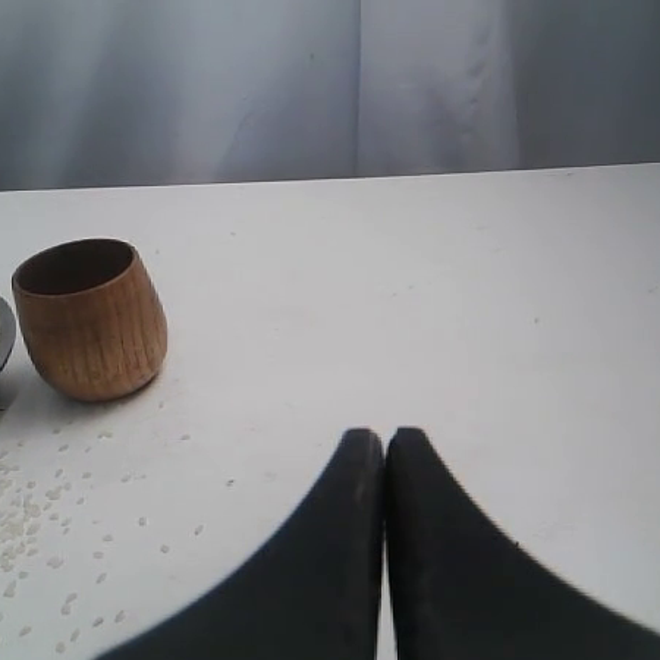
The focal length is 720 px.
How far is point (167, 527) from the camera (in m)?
0.342
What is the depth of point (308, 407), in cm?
41.1
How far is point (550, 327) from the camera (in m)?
0.466
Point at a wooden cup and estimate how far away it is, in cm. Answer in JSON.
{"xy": [91, 319], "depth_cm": 38.3}
